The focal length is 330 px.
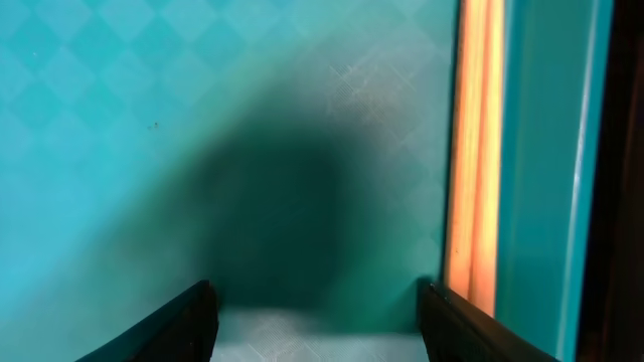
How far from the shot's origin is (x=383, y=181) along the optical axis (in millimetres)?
98

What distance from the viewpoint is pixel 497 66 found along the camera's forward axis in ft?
0.296

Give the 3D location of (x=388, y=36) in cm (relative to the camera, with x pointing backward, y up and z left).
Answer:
(-9.4, 4.1, -2.0)

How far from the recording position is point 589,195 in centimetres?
8.3

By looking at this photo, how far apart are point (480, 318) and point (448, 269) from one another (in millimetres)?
27

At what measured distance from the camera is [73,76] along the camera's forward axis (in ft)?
0.314

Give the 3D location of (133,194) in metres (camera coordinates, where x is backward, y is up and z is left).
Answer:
(-0.099, -0.005, 0.056)

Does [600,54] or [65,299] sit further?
[65,299]

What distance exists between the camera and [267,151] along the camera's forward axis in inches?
3.84

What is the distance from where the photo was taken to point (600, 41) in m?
0.079

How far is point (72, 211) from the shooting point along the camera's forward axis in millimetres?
99

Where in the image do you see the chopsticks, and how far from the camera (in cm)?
(473, 151), 9.2 cm

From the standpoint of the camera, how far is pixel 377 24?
0.094 m

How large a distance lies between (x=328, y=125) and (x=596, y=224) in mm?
80

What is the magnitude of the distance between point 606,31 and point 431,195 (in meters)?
0.058
